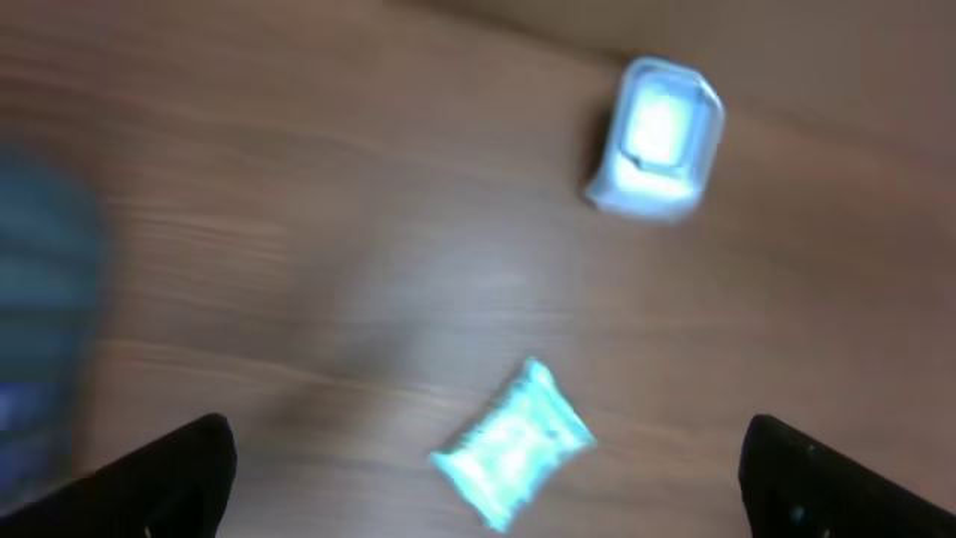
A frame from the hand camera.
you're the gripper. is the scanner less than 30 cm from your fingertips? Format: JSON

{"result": false}

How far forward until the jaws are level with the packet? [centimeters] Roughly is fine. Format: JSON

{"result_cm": 25}

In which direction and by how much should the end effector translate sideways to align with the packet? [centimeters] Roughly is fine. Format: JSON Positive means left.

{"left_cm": -3}

